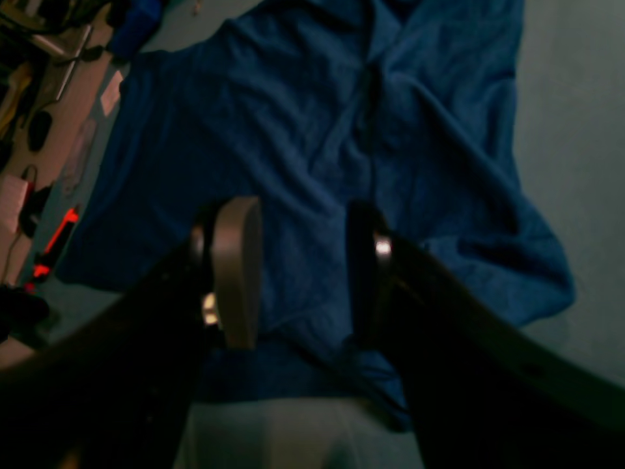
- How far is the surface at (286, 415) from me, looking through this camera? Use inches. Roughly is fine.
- 9 in or so.
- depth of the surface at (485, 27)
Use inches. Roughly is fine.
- Depth: 9 in.
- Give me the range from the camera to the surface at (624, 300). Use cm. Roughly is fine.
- I'd estimate 16 cm.
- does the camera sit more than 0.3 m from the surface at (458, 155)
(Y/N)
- N
